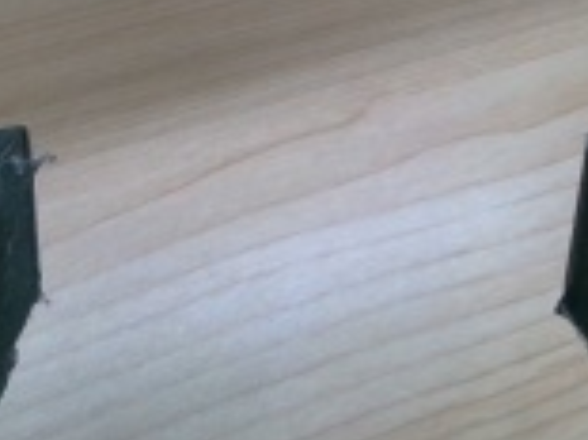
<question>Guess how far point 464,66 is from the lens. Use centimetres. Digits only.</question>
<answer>22.4</answer>
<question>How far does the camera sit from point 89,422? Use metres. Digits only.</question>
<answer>0.155</answer>
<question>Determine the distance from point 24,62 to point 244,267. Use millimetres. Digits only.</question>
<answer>76</answer>
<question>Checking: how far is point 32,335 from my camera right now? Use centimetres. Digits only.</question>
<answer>16.1</answer>
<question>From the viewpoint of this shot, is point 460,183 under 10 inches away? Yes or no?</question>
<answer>Yes</answer>
